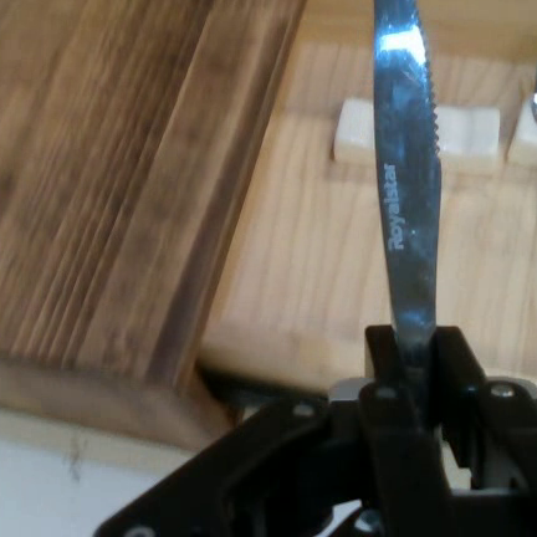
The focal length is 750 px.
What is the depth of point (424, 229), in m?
0.173
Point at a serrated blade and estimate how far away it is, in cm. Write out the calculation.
Location: (405, 129)
Edge pixels: (376, 158), (436, 153)
Size in pixels = √((436 − 376)² + (158 − 153)²) = 60 px
Actual size ≈ 1.4 cm
Distance = focal length × actual size ÷ size in pixels = 750 × 1.4 ÷ 60 = 17.5 cm
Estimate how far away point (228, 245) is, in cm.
37.3
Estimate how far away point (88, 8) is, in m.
0.452
